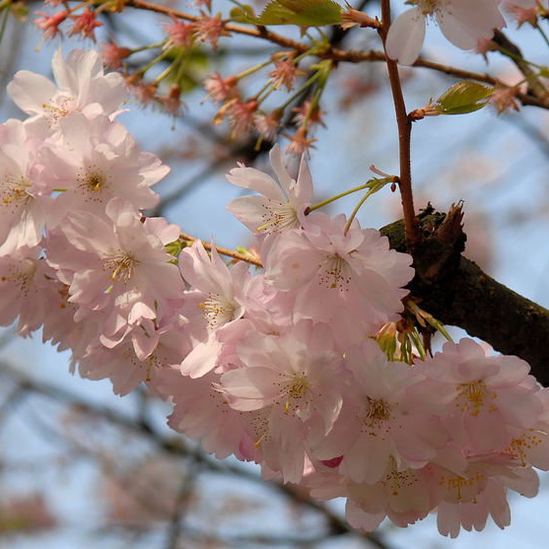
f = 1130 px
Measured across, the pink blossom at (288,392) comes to four centimetres.
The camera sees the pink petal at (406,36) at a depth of twenty-nine centimetres.
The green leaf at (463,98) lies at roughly thirty centimetres from the camera.
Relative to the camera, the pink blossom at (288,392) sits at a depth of thirty-one centimetres.
